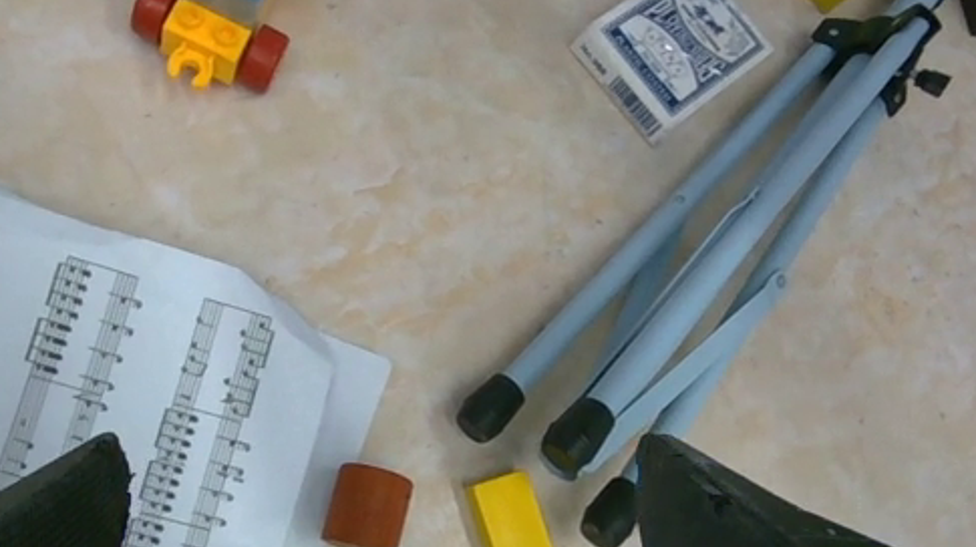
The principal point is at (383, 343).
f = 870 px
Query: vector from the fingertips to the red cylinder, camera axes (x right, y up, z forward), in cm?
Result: [-0.5, -4.1, 16.8]
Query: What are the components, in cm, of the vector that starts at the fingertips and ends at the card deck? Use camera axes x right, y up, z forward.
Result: [14.3, 16.6, 27.9]
